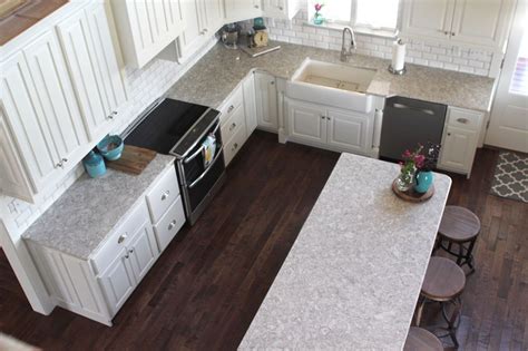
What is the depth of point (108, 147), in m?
5.031
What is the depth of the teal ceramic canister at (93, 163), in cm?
486.3
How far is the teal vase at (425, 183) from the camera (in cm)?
430.5
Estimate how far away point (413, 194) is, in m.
4.344
